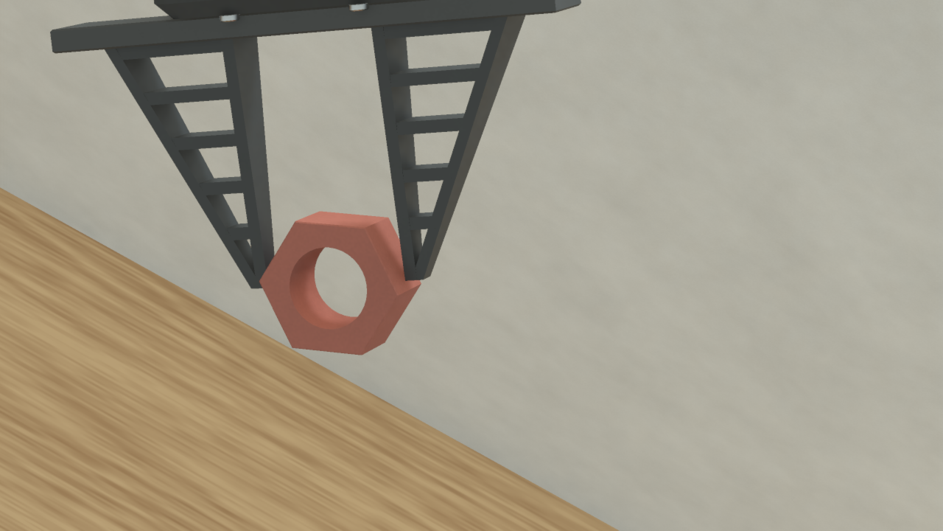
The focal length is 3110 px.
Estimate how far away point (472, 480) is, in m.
1.93
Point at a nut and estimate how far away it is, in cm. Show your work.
Position in the image: (303, 297)
Edge pixels: (307, 216), (373, 348)
Size in pixels = √((373 − 307)² + (348 − 216)²) = 148 px
Actual size ≈ 3.6 cm
Depth = focal length × actual size ÷ size in pixels = 3110 × 3.6 ÷ 148 = 75.6 cm
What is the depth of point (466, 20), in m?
0.75
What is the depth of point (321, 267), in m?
1.82
